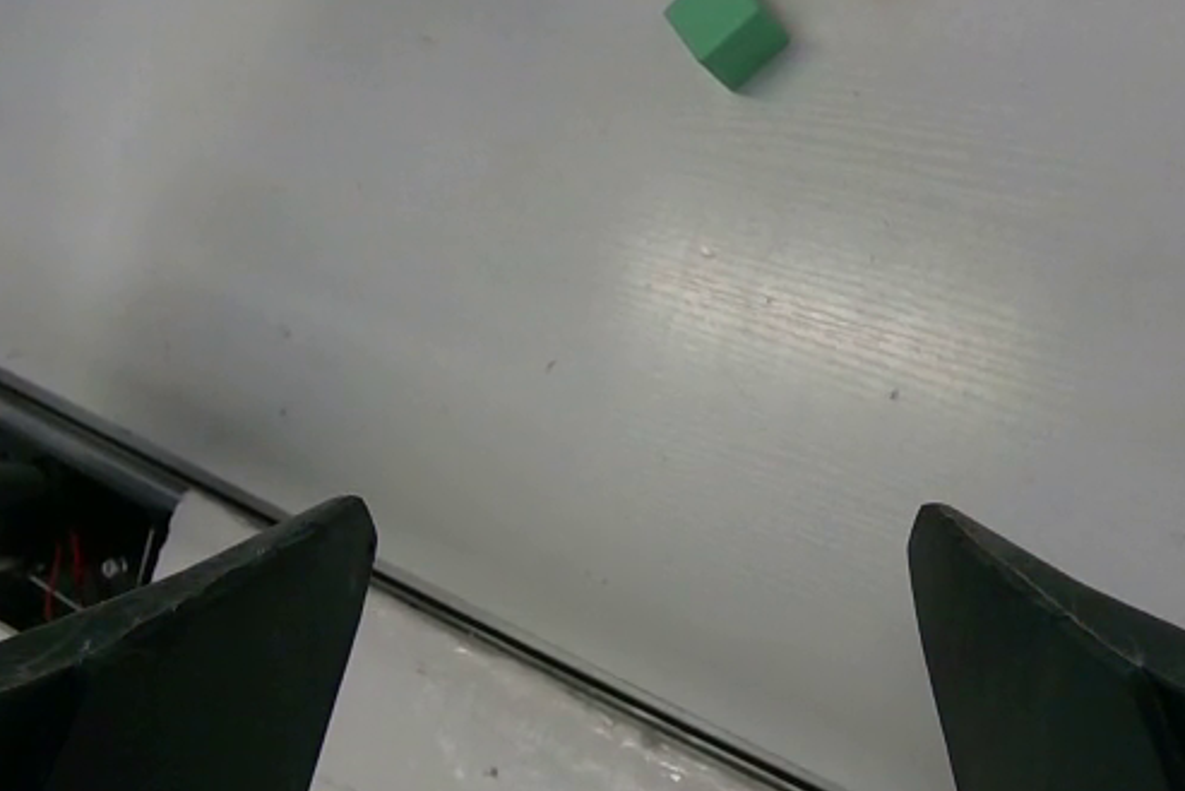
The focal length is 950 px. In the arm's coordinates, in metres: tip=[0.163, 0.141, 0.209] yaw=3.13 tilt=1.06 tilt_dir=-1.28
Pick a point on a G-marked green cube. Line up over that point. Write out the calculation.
G-marked green cube: pixel (717, 18)
Spot straight below the gripper: (933, 516)
Offset right in the image ~ -0.064 m
Offset up in the image ~ 0.180 m
Image right, in the arm's axes = (cos(yaw), sin(yaw)) = (cos(3.13), sin(3.13)) = (-1.000, 0.012)
Image up, in the arm's axes = (-sin(yaw), cos(yaw)) = (-0.012, -1.000)
Move = offset right * image right + offset up * image up = -0.064 * (-1.000, 0.012) + 0.180 * (-0.012, -1.000) = (0.062, -0.181) m
Target = tip + move = (0.163, 0.141) + (0.062, -0.181) = (0.225, -0.040) m
Distance to move = sqrt(0.062**2 + (-0.181)**2) = 0.191 m
Lined up to begin with (within 0.02 m)? 0.191 >= 0.02, so no
